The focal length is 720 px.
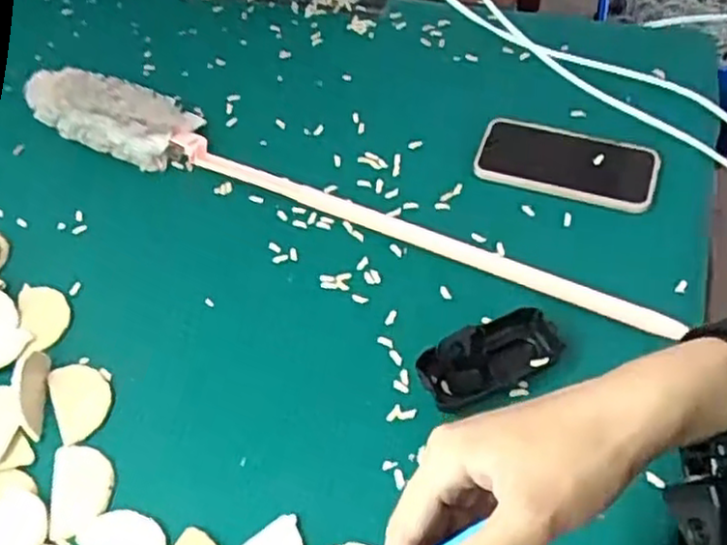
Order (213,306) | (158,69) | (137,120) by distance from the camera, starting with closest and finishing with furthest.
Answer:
(213,306) < (137,120) < (158,69)

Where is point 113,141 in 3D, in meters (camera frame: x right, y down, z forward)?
(-0.247, -0.130, 0.712)

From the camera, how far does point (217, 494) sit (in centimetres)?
52.0

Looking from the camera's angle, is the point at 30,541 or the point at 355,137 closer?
the point at 30,541

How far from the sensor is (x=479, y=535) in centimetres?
26.0

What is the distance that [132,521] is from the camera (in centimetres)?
50.9

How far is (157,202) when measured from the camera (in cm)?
69.9

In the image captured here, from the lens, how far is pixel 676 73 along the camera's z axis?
141.0 centimetres

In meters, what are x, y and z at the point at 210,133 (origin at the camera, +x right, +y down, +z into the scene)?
(-0.159, -0.144, 0.745)

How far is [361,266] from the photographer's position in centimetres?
62.9

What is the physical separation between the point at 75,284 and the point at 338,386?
10.12 inches

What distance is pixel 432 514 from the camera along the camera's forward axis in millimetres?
290

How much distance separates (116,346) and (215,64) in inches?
14.51

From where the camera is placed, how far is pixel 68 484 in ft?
1.731

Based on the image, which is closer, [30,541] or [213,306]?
[30,541]

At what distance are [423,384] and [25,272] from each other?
1.244ft

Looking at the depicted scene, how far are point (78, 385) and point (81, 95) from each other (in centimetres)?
30.8

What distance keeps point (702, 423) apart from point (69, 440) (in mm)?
451

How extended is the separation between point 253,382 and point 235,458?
6.6cm

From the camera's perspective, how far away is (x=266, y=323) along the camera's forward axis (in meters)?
0.609

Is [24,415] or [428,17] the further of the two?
[428,17]

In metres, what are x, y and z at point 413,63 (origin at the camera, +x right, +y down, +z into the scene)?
(0.054, -0.228, 0.783)

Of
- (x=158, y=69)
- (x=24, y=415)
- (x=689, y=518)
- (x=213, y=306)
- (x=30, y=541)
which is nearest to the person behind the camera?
(x=689, y=518)
